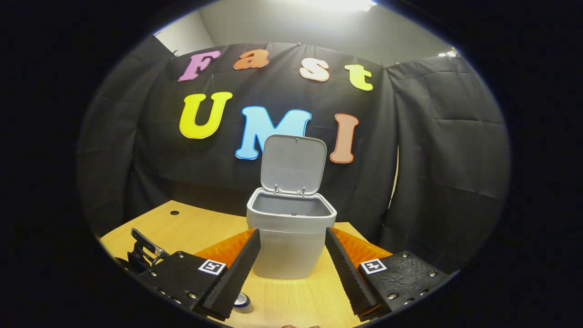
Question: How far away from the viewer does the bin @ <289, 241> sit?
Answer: 27.8 cm

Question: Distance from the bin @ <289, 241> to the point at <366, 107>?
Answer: 87.0 cm

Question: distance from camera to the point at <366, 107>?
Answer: 72.2 cm

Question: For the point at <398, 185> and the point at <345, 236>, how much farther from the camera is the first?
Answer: 54.4 cm

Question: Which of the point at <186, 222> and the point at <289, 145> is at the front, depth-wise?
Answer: the point at <289, 145>

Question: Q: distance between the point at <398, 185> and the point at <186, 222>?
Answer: 114.2 cm

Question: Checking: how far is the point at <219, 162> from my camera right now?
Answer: 66.8 cm

